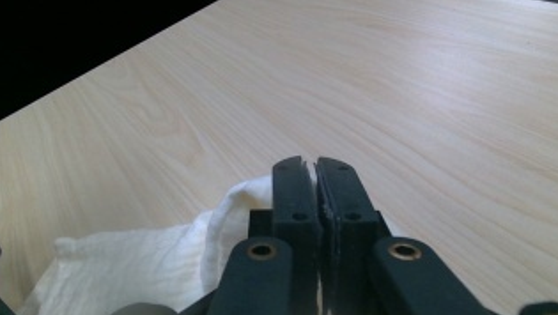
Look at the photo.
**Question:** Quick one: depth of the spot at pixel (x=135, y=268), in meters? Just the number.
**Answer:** 0.265

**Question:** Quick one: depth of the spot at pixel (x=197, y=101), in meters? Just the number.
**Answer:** 0.400

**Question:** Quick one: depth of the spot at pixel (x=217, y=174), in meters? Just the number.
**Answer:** 0.315

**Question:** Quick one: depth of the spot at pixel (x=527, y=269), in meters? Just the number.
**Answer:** 0.203

